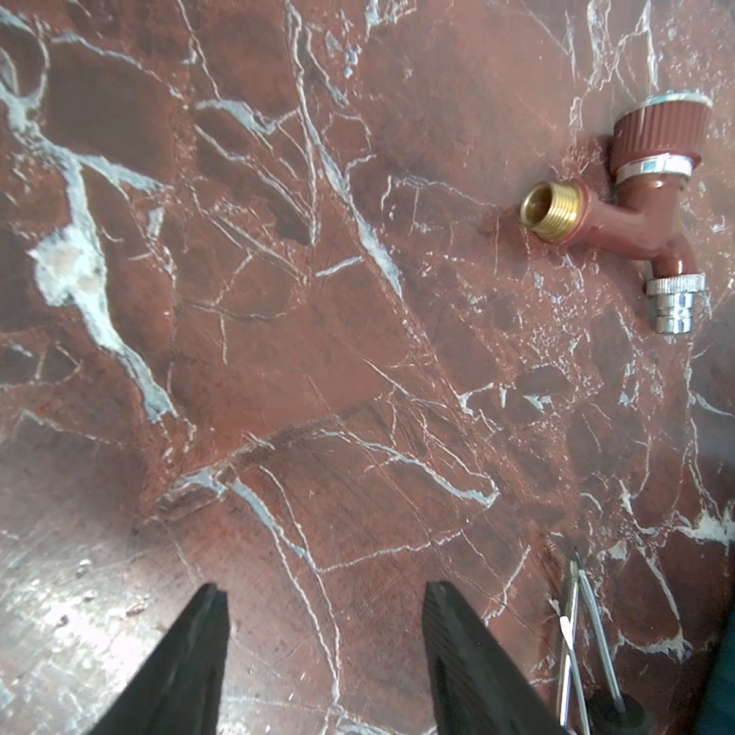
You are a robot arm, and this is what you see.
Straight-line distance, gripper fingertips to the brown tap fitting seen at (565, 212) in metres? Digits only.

0.178

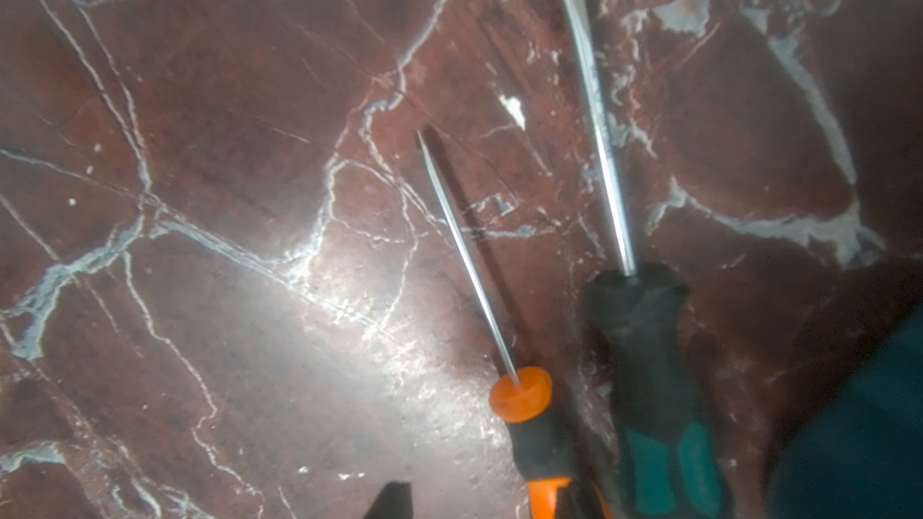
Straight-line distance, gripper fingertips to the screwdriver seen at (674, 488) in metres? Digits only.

0.050

